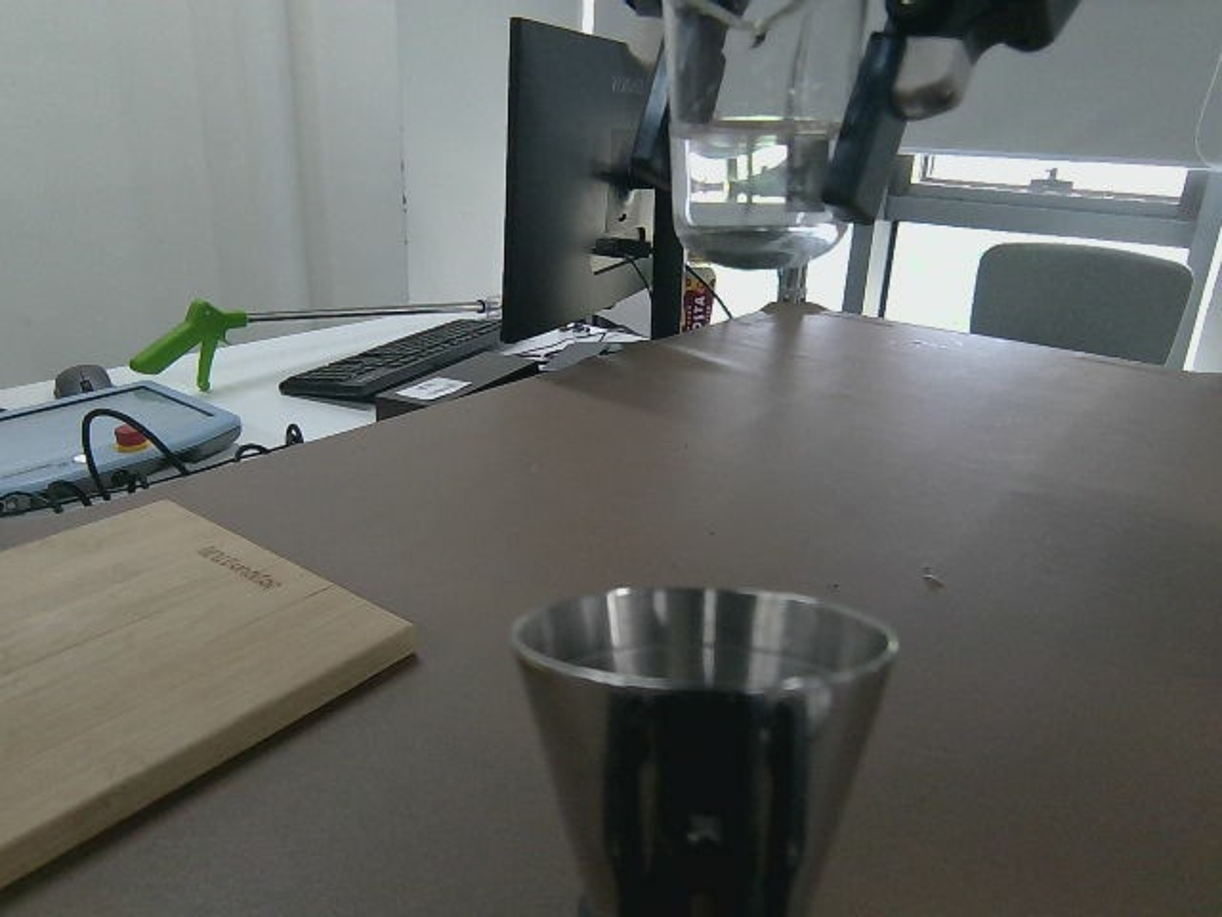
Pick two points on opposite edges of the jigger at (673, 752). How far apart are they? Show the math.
True span ~ 5.1 cm
Opposite edges: (547, 752), (860, 752)
Span in pixels = 860 - 547 = 313 px
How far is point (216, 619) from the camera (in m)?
0.451
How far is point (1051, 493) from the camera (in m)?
0.696
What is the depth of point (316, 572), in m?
0.535
